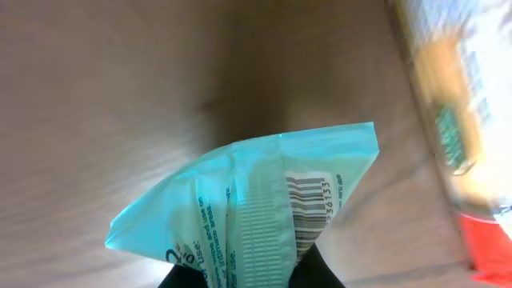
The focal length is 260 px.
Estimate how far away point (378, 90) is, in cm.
12.6
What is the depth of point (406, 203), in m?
0.139
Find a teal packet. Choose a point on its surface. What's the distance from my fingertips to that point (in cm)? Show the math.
Where the fingertips would meet: pixel (253, 238), depth ≈ 9.5 cm
Teal packet: pixel (230, 220), depth ≈ 7.0 cm
Ahead = object depth - fingertip depth = 7.0 - 9.5 = -2.5 cm
Right of the fingertips ≈ -0.6 cm
Down from the fingertips ≈ -1.4 cm
Total distance = √(ahead² + right² + down²) = √((-2.5)² + (-0.6)² + (-1.4)²) = 2.9 cm
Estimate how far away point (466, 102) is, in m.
0.103
